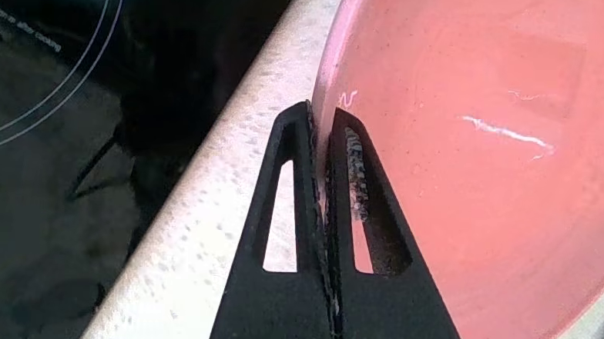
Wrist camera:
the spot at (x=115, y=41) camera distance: 221mm.
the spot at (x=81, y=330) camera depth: 245mm.
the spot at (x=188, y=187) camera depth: 247mm.
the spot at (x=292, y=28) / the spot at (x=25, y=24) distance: 123mm.
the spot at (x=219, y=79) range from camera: 239mm.
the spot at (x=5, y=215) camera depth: 222mm.
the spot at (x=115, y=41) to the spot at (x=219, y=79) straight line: 51mm.
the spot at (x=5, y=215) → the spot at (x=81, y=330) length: 69mm.
